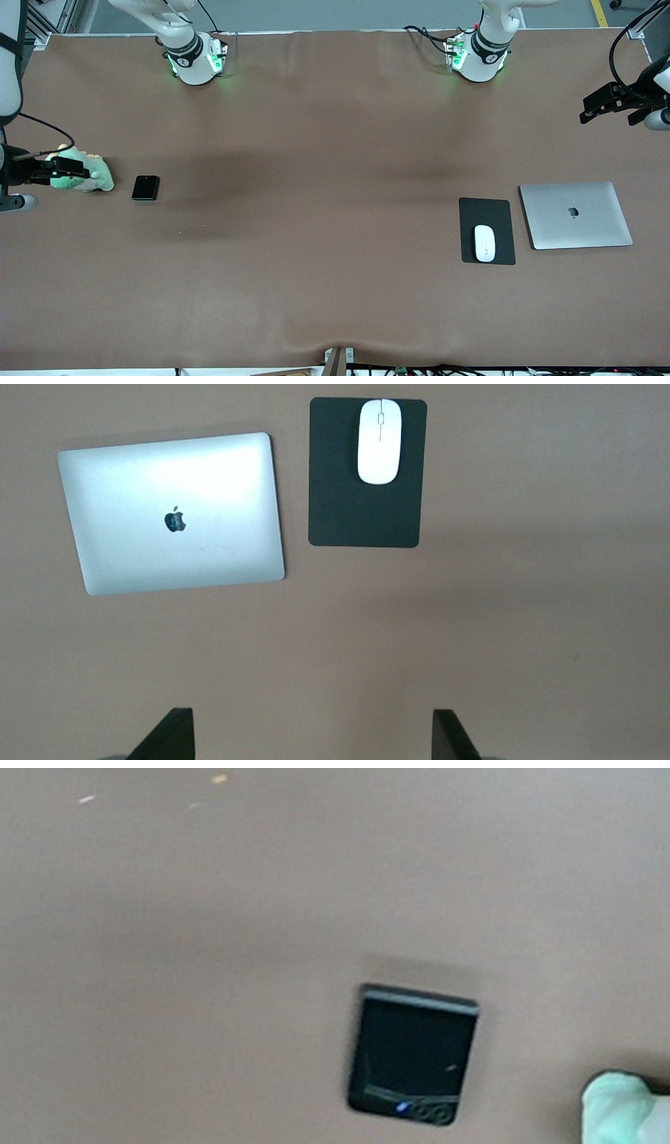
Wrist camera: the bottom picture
width (the phone at (412, 1057))	0.071 metres
depth at the phone at (412, 1057)	0.505 metres
